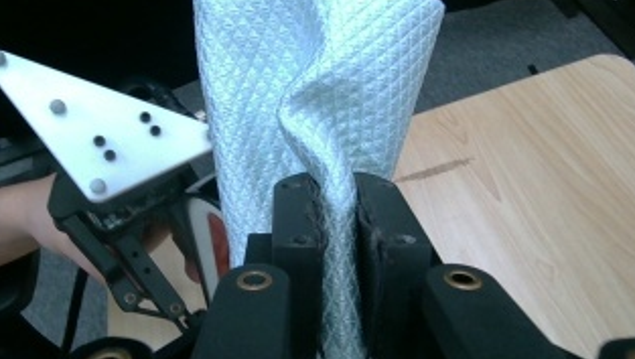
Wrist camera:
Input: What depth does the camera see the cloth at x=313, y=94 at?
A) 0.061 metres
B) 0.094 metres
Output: B
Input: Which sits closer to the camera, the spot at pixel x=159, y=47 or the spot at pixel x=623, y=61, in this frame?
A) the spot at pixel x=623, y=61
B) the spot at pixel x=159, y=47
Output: A
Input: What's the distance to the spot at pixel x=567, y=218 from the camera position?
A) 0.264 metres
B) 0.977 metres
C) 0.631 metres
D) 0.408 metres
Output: D
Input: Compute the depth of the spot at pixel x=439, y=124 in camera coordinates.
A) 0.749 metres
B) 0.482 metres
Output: B
